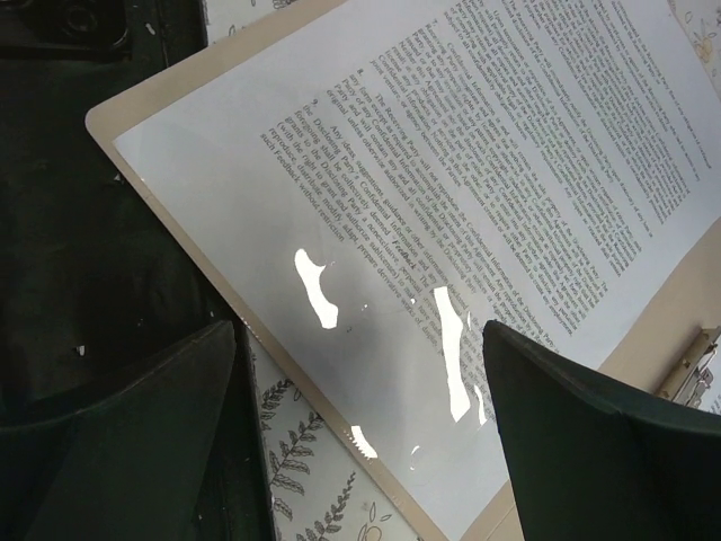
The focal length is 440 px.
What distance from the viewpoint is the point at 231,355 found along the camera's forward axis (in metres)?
0.145

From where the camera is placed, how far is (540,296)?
0.215m

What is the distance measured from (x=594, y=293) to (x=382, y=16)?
170mm

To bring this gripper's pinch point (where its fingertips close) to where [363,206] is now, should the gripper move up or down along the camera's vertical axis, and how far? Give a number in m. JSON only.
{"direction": "up", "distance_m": 0.047}

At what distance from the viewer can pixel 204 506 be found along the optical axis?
156 millimetres

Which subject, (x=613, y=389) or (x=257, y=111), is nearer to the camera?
(x=613, y=389)

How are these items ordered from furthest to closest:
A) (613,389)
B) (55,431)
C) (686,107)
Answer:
(686,107), (613,389), (55,431)

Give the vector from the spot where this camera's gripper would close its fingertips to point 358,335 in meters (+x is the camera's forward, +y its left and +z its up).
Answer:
(0.031, 0.000, -0.005)

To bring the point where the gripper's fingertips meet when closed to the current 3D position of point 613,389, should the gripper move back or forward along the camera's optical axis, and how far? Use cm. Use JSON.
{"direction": "back", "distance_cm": 6.1}

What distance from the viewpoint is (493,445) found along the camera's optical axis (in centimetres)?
20.2

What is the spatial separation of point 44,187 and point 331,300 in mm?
105

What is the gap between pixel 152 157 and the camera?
0.507 ft

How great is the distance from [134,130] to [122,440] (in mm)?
114

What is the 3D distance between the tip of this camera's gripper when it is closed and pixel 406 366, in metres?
0.048

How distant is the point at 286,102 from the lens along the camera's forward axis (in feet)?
0.568

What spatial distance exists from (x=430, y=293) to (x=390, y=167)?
0.187 ft

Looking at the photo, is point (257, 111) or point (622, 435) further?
point (257, 111)

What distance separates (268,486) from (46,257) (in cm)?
11.0

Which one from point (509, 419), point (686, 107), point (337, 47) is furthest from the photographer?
point (686, 107)

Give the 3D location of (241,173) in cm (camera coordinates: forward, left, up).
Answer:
(16.6, 4.5, 3.8)

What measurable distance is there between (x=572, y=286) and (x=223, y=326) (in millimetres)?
173

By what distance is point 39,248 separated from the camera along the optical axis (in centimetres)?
14.1

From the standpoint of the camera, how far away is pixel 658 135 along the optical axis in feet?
0.835

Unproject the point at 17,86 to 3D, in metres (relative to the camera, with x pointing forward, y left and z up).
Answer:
(0.141, 0.110, 0.061)

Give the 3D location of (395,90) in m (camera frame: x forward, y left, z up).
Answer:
(0.192, -0.015, 0.080)

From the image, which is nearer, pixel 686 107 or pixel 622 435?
pixel 622 435

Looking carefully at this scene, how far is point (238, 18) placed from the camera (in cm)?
16.8
